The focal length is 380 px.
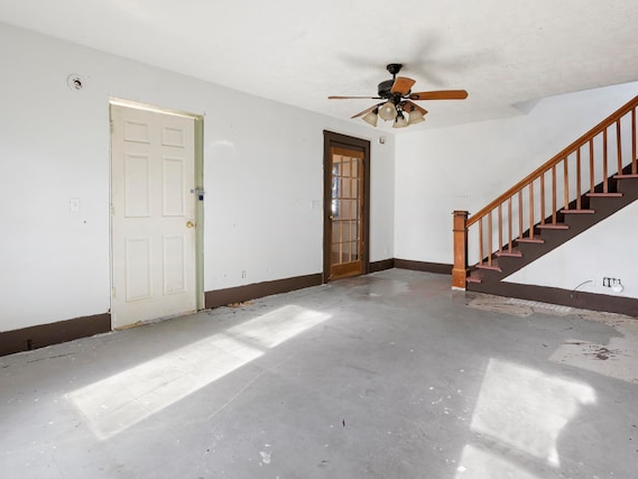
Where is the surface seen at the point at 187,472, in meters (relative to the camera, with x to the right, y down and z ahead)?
(-0.60, 1.07, 1.77)

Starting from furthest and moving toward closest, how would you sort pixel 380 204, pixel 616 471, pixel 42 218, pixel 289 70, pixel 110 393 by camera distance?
pixel 380 204
pixel 289 70
pixel 42 218
pixel 110 393
pixel 616 471

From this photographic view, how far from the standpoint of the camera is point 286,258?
17.9ft

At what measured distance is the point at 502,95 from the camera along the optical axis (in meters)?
4.80

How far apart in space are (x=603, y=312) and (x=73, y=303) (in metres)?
5.69

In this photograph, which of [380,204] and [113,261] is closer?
[113,261]

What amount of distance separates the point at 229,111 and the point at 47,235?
2.35 m

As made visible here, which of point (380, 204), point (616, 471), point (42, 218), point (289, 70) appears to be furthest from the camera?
point (380, 204)

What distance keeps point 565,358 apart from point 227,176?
3924mm

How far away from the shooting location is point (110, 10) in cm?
290

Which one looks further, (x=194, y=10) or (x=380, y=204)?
(x=380, y=204)

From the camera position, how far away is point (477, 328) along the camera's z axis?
3848mm

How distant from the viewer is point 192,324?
13.2ft

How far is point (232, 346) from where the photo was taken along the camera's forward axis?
3389 mm

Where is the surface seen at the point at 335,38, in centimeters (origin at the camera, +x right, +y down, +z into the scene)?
(15, -172, 327)

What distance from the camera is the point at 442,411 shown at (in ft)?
7.47

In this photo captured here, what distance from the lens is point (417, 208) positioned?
7137 millimetres

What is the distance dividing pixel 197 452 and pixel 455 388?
166 centimetres

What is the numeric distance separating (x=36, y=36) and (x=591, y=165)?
18.9 feet

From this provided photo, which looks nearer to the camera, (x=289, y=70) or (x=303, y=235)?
(x=289, y=70)

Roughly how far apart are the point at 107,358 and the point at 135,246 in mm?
1228

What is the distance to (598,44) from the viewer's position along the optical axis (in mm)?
3311

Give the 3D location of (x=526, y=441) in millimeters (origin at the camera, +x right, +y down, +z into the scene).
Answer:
(1089, 1059, 1967)
